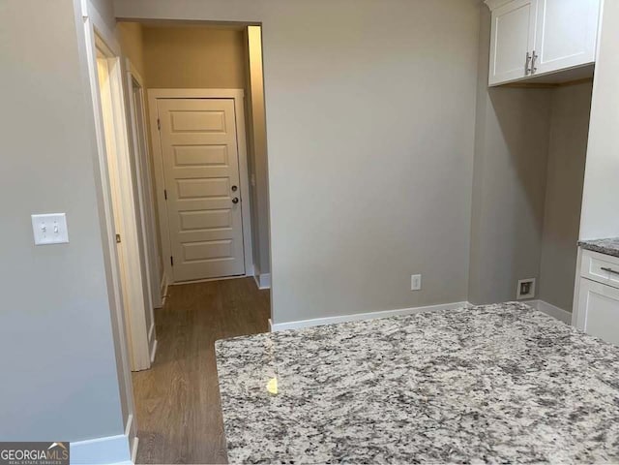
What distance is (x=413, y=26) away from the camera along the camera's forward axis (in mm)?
3037

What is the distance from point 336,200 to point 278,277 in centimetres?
72

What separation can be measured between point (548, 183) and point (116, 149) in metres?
3.20

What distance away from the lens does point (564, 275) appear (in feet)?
10.9

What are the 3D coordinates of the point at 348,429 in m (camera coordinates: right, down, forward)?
(0.08, 0.40, 0.86)

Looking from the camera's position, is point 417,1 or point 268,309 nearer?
point 417,1

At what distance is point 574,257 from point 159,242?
393 cm

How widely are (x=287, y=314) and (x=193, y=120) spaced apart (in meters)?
2.52

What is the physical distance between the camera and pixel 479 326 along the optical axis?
4.35 feet

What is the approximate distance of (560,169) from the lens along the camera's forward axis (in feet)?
10.6

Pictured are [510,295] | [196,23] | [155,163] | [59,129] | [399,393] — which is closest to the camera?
[399,393]

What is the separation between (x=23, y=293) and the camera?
1.75 meters

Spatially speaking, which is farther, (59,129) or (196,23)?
(196,23)

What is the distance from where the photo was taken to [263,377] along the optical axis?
108 centimetres

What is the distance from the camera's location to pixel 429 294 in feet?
11.5

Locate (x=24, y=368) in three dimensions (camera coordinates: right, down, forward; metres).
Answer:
(-1.21, 0.58, 1.79)

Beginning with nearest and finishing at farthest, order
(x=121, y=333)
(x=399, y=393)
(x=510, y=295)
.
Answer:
1. (x=399, y=393)
2. (x=121, y=333)
3. (x=510, y=295)

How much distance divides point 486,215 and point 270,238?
5.62 feet

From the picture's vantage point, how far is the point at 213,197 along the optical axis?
4.75 m

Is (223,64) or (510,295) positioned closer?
(510,295)

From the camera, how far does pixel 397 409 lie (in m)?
0.92

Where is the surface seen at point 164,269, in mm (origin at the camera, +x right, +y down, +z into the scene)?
(-1626, 419, 4715)

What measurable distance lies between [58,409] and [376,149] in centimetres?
250
